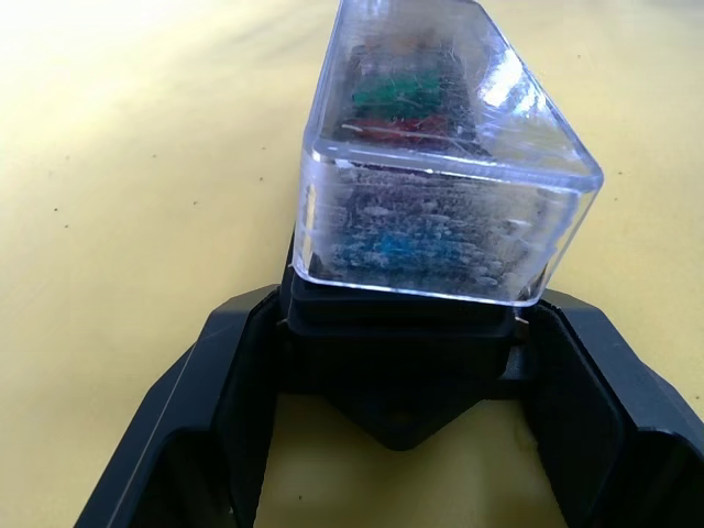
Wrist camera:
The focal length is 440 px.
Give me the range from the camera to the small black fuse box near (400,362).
About 7.2cm.

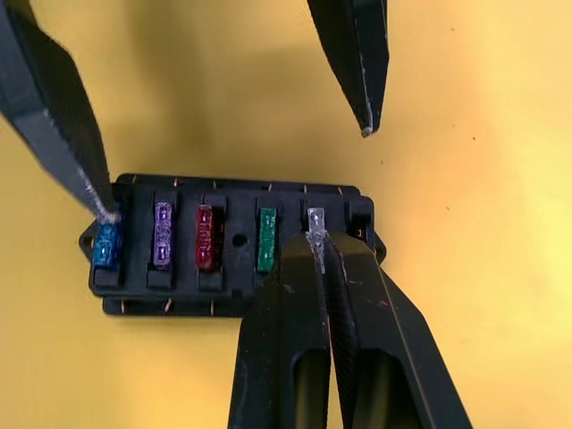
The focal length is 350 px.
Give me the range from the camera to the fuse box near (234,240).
About 12.0cm.

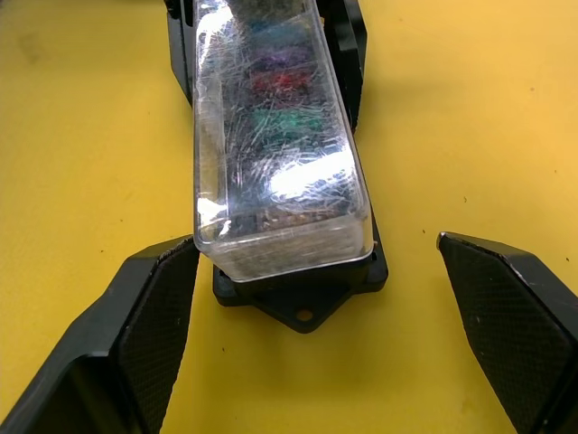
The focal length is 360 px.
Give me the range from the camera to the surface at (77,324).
About 6.1cm.

